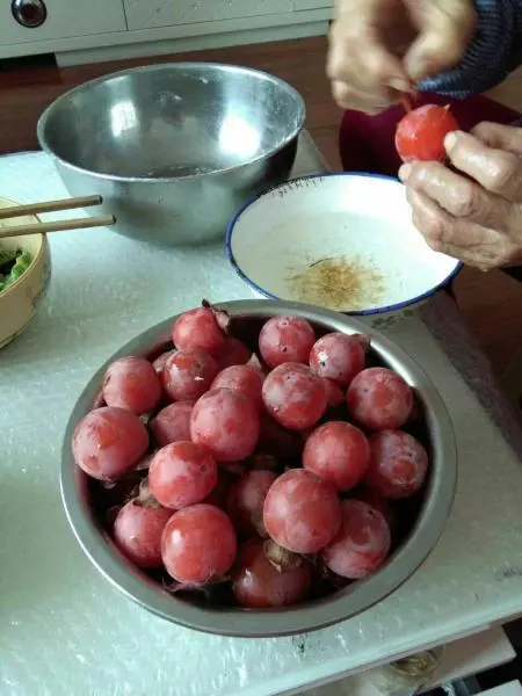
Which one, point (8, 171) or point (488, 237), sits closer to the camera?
point (488, 237)

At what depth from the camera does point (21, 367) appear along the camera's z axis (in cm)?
73

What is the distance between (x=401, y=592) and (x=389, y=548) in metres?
0.10

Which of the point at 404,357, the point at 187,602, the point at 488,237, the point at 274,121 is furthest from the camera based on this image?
the point at 274,121

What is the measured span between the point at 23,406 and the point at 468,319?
3.25 feet

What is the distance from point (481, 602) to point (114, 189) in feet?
1.78

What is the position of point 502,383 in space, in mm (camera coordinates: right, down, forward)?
(408, 60, 1215)

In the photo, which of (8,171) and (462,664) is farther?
(8,171)

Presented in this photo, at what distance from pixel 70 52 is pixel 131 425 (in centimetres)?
203

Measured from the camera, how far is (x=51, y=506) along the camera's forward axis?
0.61 metres

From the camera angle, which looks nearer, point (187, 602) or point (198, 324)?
point (187, 602)

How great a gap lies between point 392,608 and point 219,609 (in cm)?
16

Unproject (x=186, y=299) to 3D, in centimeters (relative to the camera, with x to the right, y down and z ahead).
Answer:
(-8, -5, 80)

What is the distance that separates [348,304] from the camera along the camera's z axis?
77cm

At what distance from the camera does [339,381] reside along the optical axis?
0.55 metres

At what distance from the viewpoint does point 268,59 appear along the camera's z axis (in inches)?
88.7

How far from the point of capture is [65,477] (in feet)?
1.67

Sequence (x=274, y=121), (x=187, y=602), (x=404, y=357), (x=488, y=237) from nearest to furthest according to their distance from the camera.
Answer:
(x=187, y=602), (x=404, y=357), (x=488, y=237), (x=274, y=121)

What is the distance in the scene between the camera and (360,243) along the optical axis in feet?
2.79

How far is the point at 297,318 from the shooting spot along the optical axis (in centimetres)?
59

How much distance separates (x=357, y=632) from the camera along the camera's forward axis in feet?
1.73

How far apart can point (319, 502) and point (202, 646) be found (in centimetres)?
16

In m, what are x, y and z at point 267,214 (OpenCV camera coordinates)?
(0.01, -0.16, 0.84)
